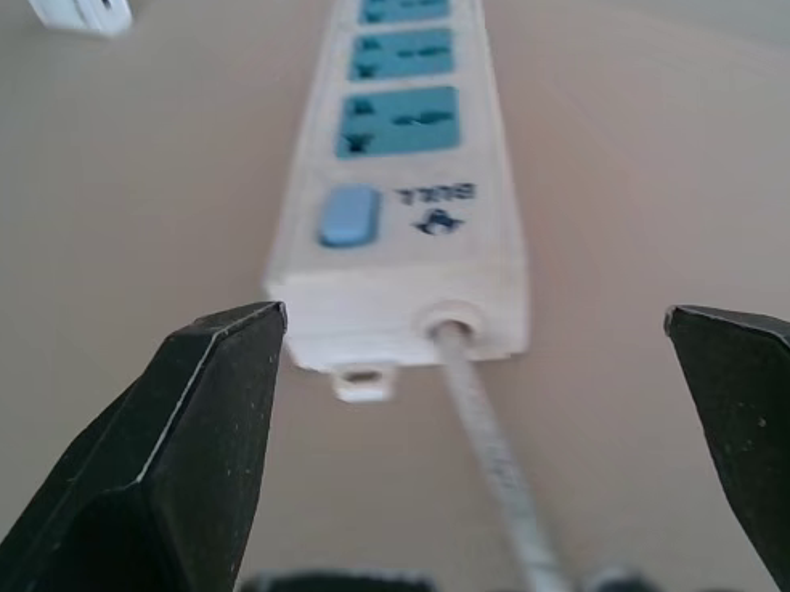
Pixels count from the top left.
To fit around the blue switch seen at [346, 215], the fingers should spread 1.5 cm.
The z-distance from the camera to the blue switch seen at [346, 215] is 16.6 cm.
